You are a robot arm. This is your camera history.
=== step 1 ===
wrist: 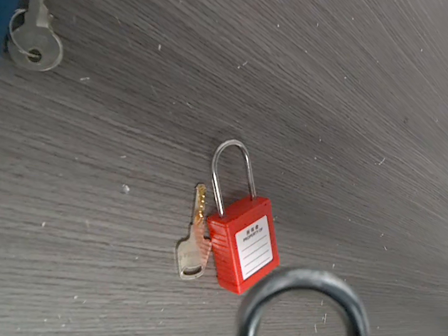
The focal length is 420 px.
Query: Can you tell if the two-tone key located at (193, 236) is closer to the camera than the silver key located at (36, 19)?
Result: No
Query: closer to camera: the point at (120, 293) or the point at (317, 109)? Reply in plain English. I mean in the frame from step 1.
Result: the point at (120, 293)
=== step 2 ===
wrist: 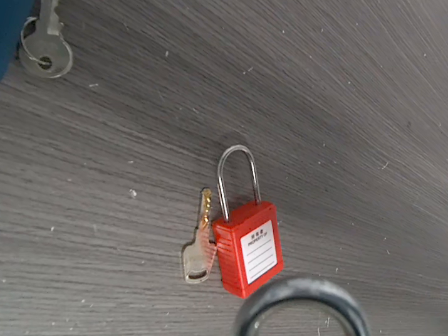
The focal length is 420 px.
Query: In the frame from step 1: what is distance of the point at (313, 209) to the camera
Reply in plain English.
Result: 33.5 cm, roughly.
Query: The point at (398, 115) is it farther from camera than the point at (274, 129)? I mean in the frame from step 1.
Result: Yes
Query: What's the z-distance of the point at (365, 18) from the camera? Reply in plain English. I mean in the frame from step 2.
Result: I'd say 35.4 cm.
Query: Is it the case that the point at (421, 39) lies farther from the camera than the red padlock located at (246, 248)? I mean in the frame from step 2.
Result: Yes
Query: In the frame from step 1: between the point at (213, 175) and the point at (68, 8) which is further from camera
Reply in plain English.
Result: I'd go with the point at (213, 175).
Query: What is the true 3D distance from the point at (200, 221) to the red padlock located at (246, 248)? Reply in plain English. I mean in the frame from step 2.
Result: My estimate is 3.2 cm.
